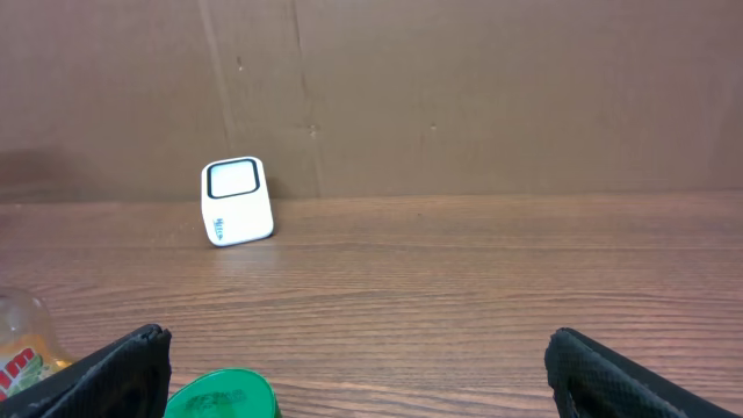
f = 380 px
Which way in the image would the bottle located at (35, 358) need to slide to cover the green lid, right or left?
Right
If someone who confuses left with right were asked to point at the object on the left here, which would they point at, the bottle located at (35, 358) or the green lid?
The green lid
